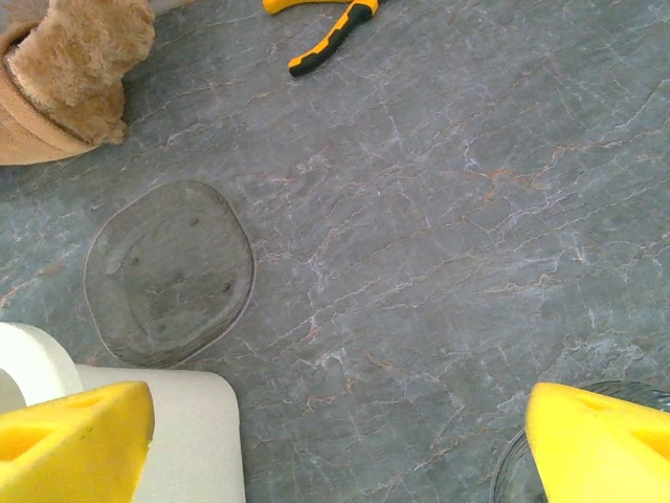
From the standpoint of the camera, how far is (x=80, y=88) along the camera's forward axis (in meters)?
0.32

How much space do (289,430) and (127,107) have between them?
333 mm

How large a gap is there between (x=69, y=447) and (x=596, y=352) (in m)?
0.29

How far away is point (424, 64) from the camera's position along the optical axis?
339mm

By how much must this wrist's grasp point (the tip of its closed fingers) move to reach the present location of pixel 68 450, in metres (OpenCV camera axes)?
(-0.044, -0.002, -0.027)

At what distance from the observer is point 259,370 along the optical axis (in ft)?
1.00

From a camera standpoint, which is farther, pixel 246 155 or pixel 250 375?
pixel 246 155

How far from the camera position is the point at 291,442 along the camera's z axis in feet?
0.94

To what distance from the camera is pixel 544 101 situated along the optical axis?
310mm

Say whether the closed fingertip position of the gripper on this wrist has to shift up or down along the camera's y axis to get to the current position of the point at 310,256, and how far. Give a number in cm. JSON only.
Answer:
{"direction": "up", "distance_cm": 2.9}

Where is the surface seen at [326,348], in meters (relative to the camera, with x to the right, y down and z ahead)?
(-0.010, 0.073, 0.298)

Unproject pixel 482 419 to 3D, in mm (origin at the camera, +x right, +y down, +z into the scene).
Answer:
(93, 112, 266)

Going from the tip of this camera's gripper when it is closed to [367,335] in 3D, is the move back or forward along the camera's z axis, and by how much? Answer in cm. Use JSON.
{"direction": "forward", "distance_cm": 20.1}

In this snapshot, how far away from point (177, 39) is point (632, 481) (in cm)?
46.7

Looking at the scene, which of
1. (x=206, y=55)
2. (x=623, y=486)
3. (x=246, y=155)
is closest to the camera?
(x=623, y=486)

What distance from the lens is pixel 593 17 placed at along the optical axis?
31.9 cm

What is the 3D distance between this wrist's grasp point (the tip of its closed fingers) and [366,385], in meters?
0.20

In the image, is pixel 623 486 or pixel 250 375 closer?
pixel 623 486

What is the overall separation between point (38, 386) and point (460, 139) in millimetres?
296

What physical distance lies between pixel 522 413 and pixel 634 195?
0.551ft

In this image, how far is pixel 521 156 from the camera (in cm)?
30.3

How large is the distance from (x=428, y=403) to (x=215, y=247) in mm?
203

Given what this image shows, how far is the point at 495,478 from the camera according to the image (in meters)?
0.26

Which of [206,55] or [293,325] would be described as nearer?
[293,325]

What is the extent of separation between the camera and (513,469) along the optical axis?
25.5cm

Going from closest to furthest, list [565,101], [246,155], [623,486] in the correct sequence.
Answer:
[623,486] < [565,101] < [246,155]

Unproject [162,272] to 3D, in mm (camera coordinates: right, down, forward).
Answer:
(-148, 21, 341)
